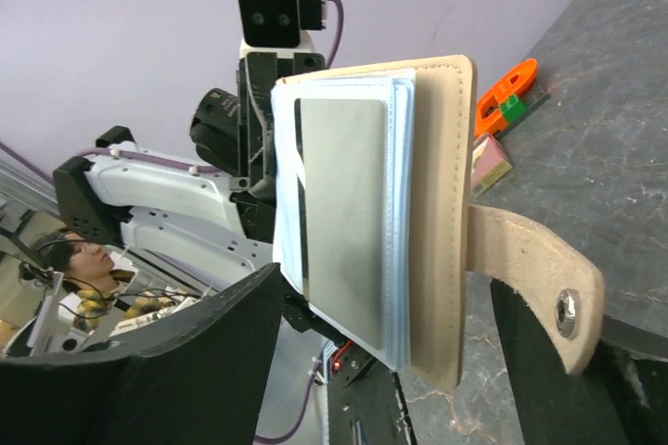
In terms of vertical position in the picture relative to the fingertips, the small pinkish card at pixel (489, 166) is further up.
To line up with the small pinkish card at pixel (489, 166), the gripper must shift right.
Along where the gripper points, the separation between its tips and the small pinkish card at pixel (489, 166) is 316 mm.
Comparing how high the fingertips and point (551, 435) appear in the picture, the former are higher.
